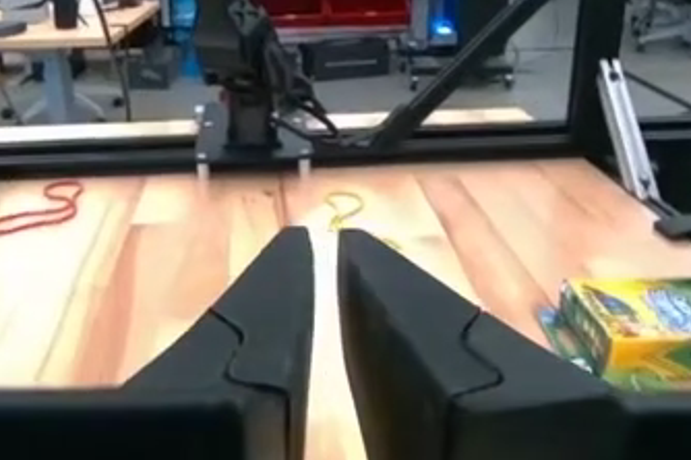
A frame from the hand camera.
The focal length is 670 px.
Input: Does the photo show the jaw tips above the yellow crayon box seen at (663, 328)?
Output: Yes.
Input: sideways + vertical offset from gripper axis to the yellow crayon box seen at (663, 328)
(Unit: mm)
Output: The gripper should go 227 millimeters to the right and 183 millimeters down.
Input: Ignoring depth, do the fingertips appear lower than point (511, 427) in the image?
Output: No.
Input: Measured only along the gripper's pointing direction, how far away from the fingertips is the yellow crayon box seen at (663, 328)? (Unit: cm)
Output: Roughly 24 centimeters ahead of the tips.
